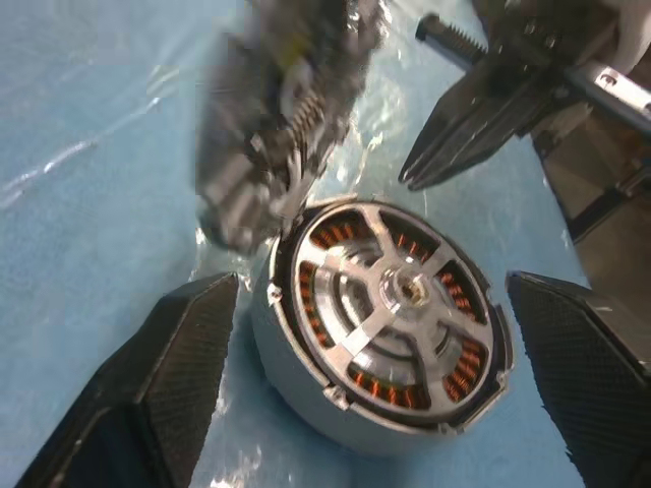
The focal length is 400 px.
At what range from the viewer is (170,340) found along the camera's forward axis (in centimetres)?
6.6

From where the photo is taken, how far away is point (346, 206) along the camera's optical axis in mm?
148

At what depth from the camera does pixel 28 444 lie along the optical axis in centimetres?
11.1

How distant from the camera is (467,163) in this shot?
0.484 feet

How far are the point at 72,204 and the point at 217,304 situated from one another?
0.113m

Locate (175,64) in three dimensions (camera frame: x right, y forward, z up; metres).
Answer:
(-0.098, 0.249, 0.118)

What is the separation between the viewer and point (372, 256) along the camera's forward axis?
0.475ft

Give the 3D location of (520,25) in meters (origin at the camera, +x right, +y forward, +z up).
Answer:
(0.072, 0.148, 0.085)

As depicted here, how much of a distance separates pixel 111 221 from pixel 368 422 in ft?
0.424

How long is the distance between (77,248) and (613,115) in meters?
0.207

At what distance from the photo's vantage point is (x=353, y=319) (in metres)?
0.128

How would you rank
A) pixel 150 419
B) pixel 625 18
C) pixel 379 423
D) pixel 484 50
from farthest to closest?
1. pixel 484 50
2. pixel 625 18
3. pixel 379 423
4. pixel 150 419

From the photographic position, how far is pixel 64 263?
146 millimetres

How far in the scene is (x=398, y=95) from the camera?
0.327 m

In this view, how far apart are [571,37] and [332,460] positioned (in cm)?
17.4

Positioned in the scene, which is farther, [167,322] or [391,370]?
[391,370]

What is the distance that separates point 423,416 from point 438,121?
0.339ft

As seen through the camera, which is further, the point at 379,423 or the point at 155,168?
the point at 155,168

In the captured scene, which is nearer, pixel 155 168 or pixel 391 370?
pixel 391 370

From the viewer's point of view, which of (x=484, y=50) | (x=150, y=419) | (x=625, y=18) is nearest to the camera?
(x=150, y=419)

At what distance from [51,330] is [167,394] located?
0.308 ft

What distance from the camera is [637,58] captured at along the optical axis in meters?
0.143

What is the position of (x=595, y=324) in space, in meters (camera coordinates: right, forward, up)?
(0.047, 0.070, -0.013)
